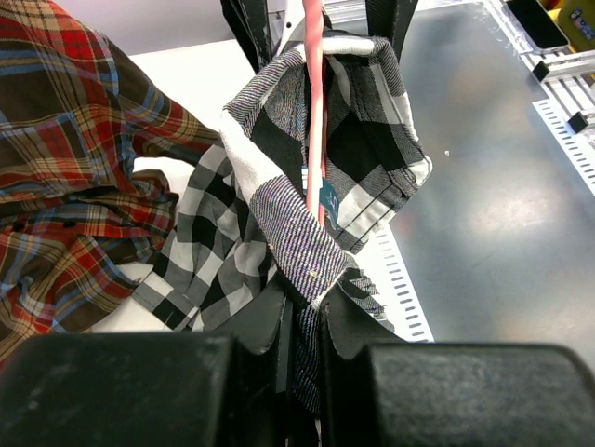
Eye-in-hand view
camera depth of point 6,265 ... 42.4 cm
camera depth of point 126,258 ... 48.9 cm
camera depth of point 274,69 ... 13.7 cm
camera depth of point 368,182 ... 22.8 cm
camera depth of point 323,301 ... 10.2 cm
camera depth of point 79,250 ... 45.5 cm
